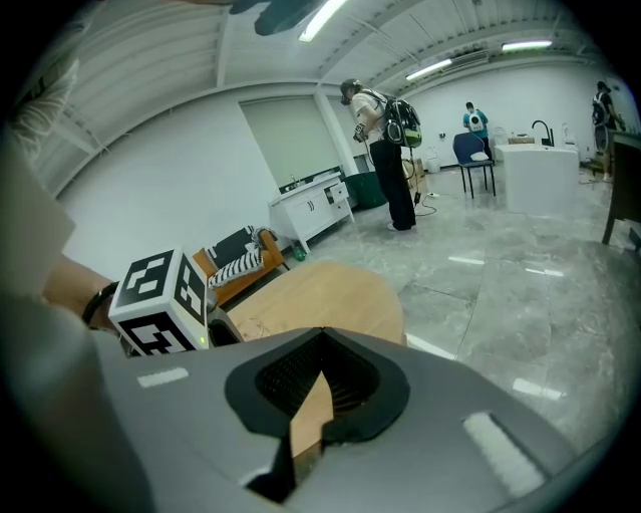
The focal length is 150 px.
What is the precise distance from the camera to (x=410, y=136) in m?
0.850

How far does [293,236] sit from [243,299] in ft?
3.136

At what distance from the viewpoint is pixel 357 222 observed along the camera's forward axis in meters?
2.099

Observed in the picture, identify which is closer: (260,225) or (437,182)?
(260,225)

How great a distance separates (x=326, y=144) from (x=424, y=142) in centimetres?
300.7

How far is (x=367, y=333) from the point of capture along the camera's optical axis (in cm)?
23.0

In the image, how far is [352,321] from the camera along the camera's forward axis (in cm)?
26.4

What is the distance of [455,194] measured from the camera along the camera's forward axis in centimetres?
152.6

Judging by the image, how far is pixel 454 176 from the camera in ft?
7.394

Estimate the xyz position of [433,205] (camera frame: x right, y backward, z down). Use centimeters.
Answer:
(138.7, -153.0, -62.4)

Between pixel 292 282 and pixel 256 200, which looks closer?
pixel 292 282

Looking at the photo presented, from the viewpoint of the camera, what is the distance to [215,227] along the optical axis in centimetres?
162.1

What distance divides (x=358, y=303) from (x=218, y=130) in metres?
2.500

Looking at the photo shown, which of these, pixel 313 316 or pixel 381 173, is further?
pixel 381 173

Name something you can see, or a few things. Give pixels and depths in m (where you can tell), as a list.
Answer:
- table [322, 291]: 0.375 m
- backpack [386, 131]
- blue chair [471, 150]

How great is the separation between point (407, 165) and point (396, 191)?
2092 millimetres

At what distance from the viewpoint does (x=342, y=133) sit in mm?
2372

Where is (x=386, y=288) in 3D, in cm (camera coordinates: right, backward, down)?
(13.7, -29.3, 6.7)
